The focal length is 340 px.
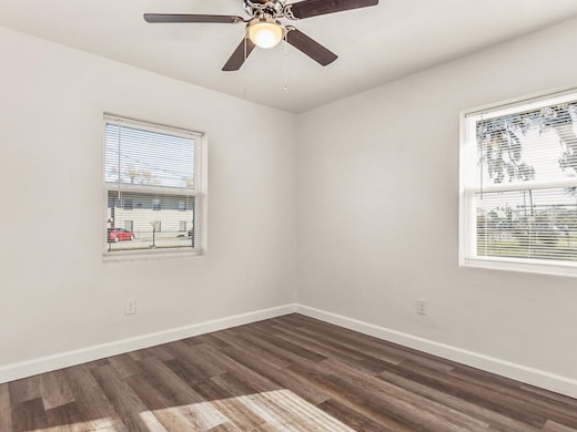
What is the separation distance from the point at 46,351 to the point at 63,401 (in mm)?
648

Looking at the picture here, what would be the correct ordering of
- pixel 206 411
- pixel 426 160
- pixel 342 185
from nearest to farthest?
pixel 206 411
pixel 426 160
pixel 342 185

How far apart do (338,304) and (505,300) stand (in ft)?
5.73

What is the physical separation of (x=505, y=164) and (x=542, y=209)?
0.44m

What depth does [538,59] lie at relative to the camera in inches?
93.8

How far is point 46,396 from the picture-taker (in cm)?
233

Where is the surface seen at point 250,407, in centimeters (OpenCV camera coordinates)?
(-24, 122, 215)

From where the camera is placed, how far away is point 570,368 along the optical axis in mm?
2187

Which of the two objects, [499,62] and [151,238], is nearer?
[499,62]

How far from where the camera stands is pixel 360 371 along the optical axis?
2.62 metres

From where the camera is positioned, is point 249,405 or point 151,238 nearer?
point 249,405

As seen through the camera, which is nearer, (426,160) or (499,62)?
(499,62)

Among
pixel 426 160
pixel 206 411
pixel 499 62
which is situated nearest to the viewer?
pixel 206 411

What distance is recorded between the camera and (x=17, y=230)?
103 inches

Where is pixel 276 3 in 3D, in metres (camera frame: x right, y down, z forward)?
(-0.06, -1.13, 1.83)

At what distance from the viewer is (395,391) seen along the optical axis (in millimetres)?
2292

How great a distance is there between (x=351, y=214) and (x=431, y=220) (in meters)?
0.94

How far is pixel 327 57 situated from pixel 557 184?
185 cm

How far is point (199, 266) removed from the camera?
356 centimetres

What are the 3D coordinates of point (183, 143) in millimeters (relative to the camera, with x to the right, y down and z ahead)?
(-1071, -746, 3555)

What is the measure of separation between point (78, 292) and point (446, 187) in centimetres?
324

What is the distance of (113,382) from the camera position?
8.20ft

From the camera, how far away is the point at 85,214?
2921mm
